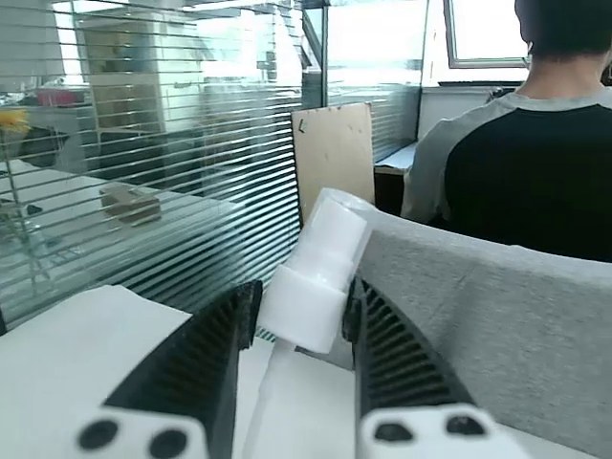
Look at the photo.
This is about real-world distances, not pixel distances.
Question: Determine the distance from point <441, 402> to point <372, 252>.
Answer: 0.440 m

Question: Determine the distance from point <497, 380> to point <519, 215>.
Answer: 0.314 m

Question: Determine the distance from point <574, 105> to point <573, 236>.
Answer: 0.204 m

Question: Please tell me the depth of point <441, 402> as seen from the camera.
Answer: 0.085 m

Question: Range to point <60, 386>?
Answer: 0.562 m

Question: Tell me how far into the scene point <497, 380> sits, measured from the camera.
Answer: 0.503 m

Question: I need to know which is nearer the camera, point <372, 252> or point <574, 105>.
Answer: point <372, 252>

